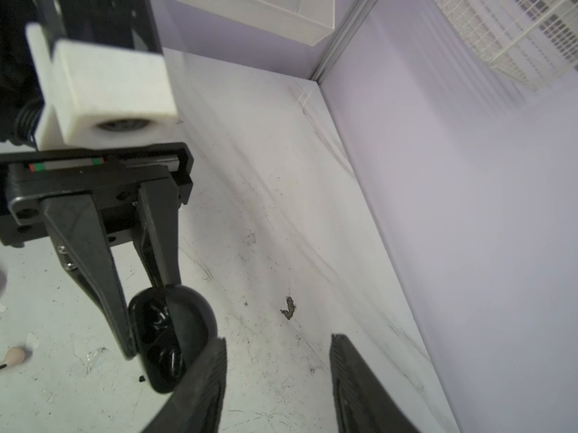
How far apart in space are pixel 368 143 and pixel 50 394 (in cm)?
66.5

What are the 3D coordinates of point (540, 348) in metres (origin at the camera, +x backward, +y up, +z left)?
(-0.385, -0.183, -0.372)

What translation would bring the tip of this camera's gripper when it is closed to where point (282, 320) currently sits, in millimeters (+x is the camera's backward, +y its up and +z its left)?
(-286, -103, 6)

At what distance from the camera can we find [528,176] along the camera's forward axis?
378mm

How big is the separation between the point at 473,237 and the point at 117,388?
0.56m

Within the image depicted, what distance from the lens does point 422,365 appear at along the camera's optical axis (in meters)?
0.48

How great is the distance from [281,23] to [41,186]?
44.1 centimetres

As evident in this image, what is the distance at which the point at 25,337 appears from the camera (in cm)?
24.0

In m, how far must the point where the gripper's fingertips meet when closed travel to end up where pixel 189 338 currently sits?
0.04

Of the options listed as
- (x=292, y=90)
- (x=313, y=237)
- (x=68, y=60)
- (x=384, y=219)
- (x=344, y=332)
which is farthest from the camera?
(x=292, y=90)

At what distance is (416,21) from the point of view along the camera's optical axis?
1.626 ft

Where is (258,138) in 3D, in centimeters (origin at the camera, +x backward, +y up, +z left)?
(-50.9, 15.5, 6.7)

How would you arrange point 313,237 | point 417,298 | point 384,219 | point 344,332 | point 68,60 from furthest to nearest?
point 384,219, point 417,298, point 313,237, point 344,332, point 68,60

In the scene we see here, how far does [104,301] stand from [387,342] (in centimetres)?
47.6

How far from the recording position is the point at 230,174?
0.44 meters

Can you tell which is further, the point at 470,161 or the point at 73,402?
the point at 470,161

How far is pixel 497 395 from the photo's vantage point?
17.12 inches

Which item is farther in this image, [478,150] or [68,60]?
[478,150]

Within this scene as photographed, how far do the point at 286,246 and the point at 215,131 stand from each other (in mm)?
248

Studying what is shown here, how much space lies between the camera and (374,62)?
1.904ft

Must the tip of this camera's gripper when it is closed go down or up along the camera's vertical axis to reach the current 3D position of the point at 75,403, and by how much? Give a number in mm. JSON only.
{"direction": "down", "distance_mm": 131}

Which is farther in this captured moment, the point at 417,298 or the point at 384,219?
the point at 384,219

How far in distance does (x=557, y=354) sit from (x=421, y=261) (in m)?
0.21

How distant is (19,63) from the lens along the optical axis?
12.5 cm

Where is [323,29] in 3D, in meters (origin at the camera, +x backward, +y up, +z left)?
(-0.434, 0.315, -0.061)

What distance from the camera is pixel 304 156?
0.55 meters

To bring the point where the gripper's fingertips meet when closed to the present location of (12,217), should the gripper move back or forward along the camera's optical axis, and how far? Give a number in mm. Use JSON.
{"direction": "forward", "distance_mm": 18}
